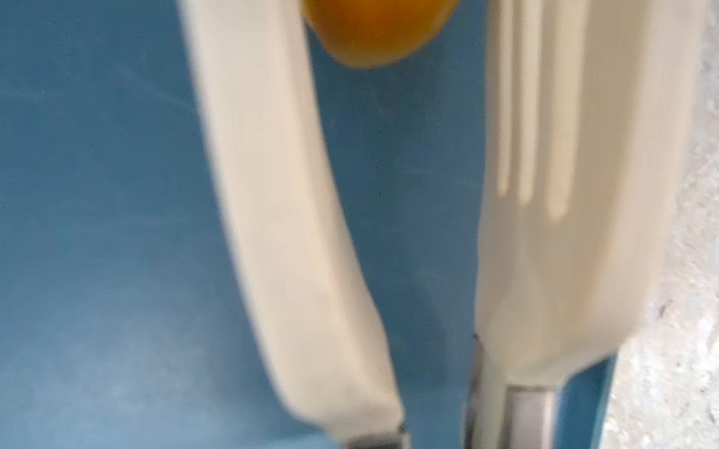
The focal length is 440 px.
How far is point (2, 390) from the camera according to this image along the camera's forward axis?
10.1 centimetres

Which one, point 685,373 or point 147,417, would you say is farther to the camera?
point 685,373

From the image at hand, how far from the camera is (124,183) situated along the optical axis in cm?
9.4

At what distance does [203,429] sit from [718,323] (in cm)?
15.2

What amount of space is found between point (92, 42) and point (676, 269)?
0.148 m

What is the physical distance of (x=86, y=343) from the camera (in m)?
0.100

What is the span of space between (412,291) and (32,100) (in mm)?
79

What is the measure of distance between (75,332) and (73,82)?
1.80 inches

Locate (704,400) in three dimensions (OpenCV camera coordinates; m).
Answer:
(0.117, 0.056, 0.129)

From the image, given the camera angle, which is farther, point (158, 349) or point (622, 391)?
point (622, 391)

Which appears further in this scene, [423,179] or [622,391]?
[622,391]

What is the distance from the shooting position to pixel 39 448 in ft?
0.342

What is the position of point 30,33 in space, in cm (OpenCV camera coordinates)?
(-5.4, -3.0, 8.7)

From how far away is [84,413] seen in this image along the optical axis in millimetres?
103

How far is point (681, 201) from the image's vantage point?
0.112 m

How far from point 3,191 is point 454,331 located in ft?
0.309

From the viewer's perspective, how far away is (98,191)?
9.4 cm

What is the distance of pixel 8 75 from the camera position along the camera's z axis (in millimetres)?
88

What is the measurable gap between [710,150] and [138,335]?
14.9cm

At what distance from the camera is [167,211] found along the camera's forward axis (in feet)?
0.314

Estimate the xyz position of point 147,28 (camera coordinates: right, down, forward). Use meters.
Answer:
(-0.036, -0.032, 0.088)
